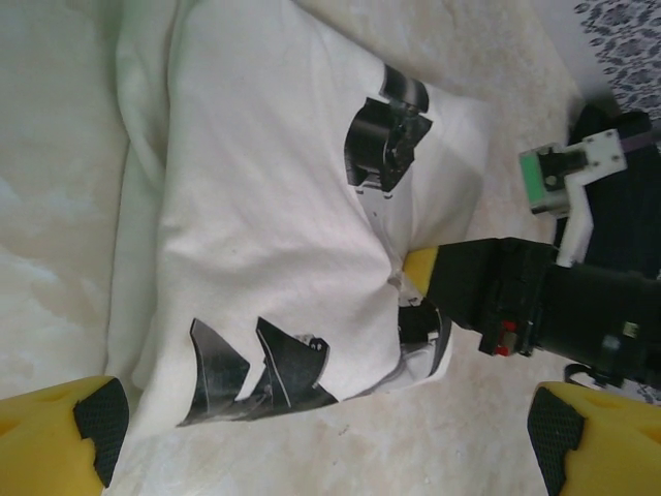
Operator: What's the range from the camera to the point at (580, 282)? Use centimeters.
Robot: 21.7 centimeters
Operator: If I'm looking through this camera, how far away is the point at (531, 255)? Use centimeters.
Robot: 22.3 centimeters
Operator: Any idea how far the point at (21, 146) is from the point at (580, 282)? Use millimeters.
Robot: 270 millimeters
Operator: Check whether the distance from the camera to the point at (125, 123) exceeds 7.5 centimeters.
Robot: yes
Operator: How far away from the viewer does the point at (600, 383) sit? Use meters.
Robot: 0.212 meters
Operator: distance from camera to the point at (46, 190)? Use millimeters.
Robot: 164 millimeters
